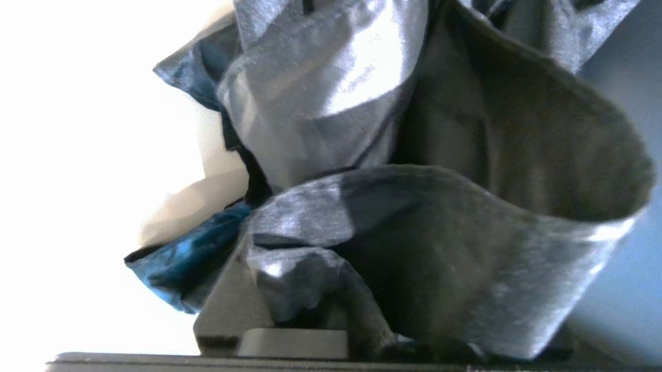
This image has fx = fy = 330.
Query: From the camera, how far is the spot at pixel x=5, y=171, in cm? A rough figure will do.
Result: About 17 cm from the camera.
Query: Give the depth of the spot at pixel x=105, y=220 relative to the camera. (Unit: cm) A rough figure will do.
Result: Estimated at 20 cm.
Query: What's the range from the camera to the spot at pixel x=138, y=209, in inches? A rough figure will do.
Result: About 8 in.
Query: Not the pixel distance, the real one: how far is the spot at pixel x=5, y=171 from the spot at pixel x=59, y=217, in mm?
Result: The distance is about 35 mm.
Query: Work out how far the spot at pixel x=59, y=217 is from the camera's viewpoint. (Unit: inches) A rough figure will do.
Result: Approximately 7 in.
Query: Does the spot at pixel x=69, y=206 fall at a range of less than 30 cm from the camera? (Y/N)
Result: Y
